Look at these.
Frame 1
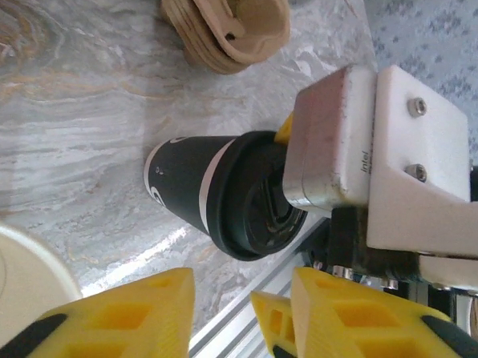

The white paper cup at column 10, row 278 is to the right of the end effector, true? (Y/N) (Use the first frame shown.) N
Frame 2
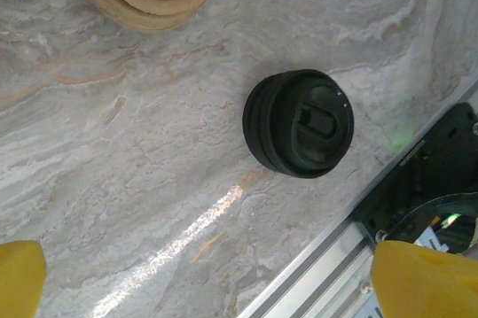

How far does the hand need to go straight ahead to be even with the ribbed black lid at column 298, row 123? about 17.2 centimeters
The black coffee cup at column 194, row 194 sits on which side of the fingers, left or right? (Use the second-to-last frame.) left
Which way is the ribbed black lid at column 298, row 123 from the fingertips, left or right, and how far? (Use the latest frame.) right 6.9 centimeters
